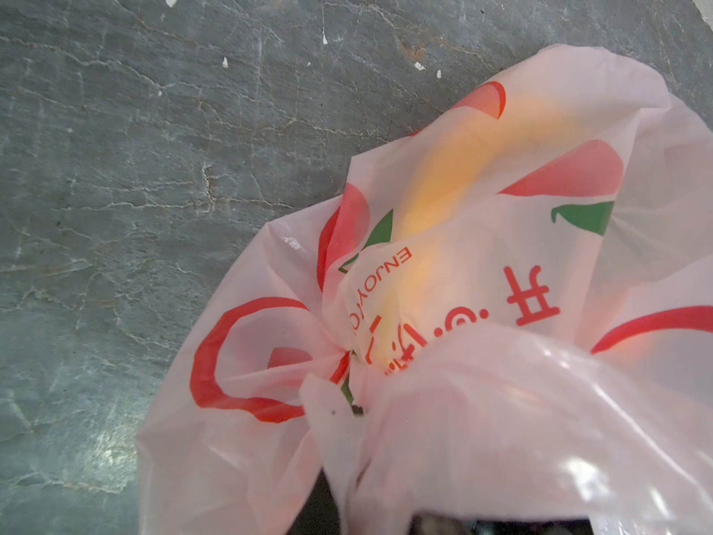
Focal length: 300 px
* **point 362,24 depth from viewpoint:** 6.6 in
* **point 114,487 camera distance:** 5.3 in
* **camera range to point 88,220:** 5.2 in
* **point 291,117 camera range:** 6.2 in
